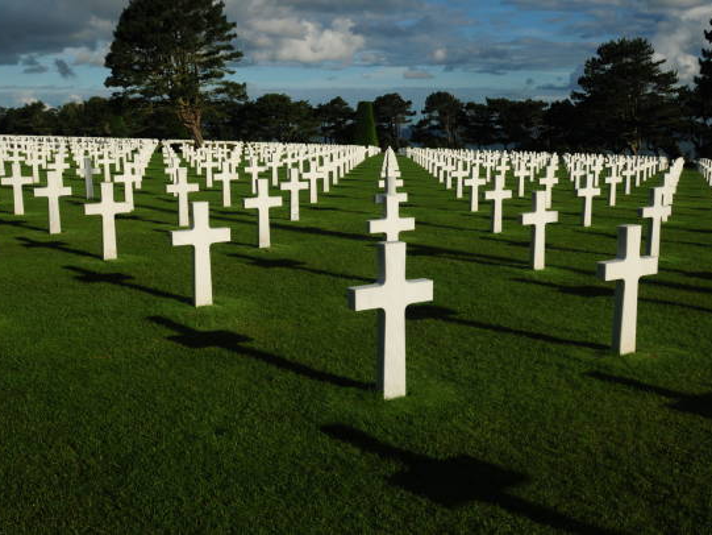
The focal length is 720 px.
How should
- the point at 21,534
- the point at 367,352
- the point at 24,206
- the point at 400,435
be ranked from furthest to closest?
1. the point at 24,206
2. the point at 367,352
3. the point at 400,435
4. the point at 21,534

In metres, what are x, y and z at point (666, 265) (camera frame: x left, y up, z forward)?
(-4.18, 0.03, 9.67)

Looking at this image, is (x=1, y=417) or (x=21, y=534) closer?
(x=21, y=534)

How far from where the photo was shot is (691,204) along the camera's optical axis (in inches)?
733

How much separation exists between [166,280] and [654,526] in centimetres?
636

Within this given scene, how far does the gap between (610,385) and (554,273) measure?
4.19 metres

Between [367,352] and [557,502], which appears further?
[367,352]

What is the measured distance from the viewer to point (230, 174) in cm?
1559

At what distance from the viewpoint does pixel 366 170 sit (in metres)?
34.2

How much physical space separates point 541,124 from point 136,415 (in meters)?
79.8

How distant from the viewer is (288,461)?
12.6 ft

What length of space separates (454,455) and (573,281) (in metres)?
5.19

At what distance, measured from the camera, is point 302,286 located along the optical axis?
8.17m

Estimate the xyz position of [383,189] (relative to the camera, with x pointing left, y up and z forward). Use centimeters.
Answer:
(-73, 208, 1918)

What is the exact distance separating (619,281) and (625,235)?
14.4 inches

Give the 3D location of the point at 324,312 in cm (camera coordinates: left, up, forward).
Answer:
(30, -43, 693)

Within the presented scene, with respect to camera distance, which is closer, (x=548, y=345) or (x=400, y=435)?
(x=400, y=435)

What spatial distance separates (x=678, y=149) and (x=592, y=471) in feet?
220

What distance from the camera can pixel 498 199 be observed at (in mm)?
12538

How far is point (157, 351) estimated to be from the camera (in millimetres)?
5682

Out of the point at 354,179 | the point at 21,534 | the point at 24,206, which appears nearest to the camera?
the point at 21,534

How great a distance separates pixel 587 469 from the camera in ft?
12.3

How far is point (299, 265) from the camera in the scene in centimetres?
944
